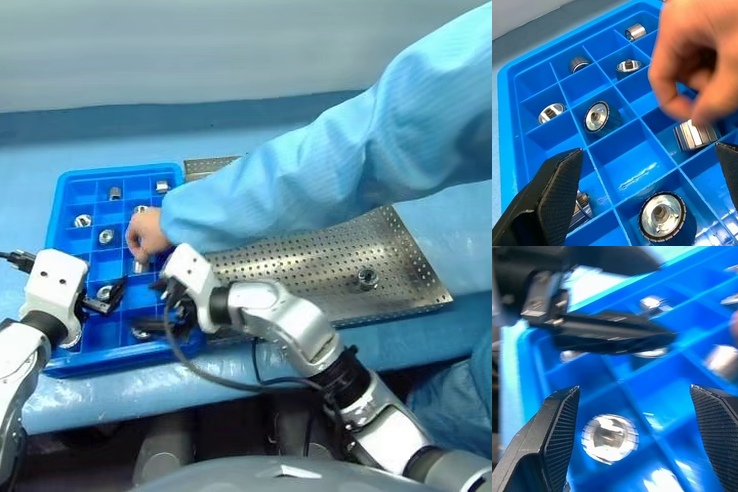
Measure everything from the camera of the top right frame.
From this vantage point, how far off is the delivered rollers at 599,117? The delivered rollers at 599,117 sit 0.207 metres from the camera.
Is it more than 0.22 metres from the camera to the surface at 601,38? Yep
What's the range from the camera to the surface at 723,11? The range from the camera to the surface at 723,11 is 0.092 metres.
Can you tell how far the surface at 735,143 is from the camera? The camera depth at the surface at 735,143 is 0.155 metres.
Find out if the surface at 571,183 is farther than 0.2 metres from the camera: Nope
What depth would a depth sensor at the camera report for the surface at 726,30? The z-distance from the camera to the surface at 726,30 is 0.095 metres.
